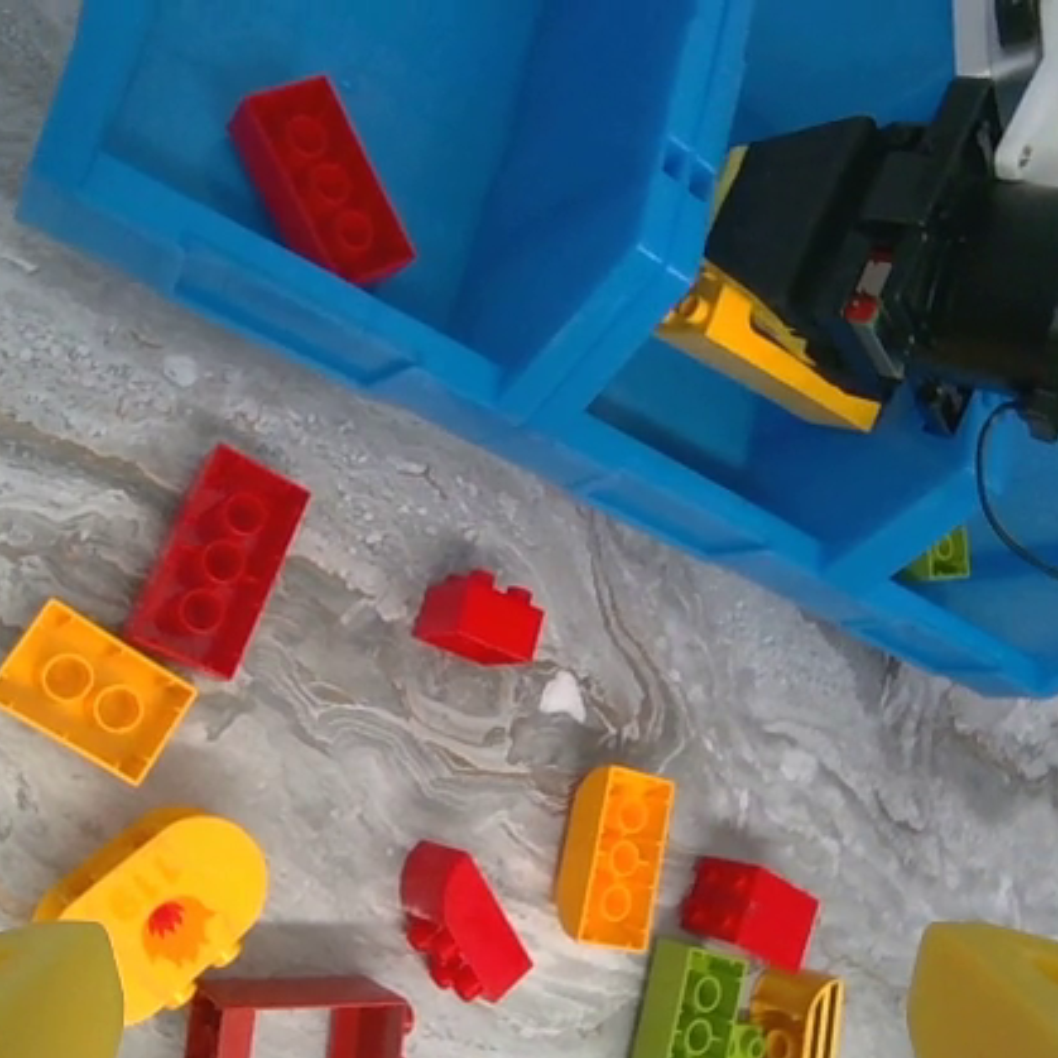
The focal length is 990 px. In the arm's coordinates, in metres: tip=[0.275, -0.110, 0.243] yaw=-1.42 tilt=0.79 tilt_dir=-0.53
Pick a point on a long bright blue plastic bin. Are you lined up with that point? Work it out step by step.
Long bright blue plastic bin: at (541, 152)
Where the gripper would land if lowered vertically: (83, 822)
Error right in the image: about 0.129 m
Error up in the image: about 0.228 m
Image right, in the arm's axes = (cos(yaw), sin(yaw)) = (cos(-1.42), sin(-1.42)) = (0.150, -0.989)
Image up, in the arm's axes = (-sin(yaw), cos(yaw)) = (0.989, 0.150)
Move = error right * image right + error up * image up = 0.129 * (0.150, -0.989) + 0.228 * (0.989, 0.150) = (0.245, -0.093) m
Target = tip + move = (0.275, -0.110) + (0.245, -0.093) = (0.520, -0.203) m
Distance to move = sqrt(0.245^2 + (-0.093)^2) = 0.262 m
Lined up (within 0.02 m)? 0.262 >= 0.02, so no
